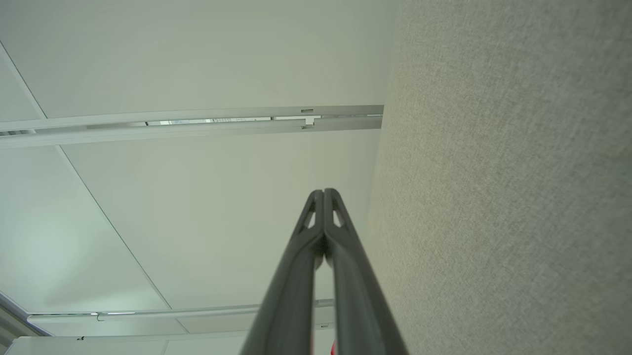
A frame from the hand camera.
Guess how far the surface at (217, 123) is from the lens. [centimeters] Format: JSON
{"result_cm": 70.6}
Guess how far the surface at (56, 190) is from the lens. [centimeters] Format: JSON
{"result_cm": 76.2}
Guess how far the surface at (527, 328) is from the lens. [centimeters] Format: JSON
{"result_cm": 14.1}
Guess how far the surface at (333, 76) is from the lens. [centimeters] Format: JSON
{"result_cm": 66.9}
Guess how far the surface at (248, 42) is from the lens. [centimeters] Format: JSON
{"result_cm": 60.5}
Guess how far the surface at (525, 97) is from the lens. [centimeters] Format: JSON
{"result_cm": 13.6}
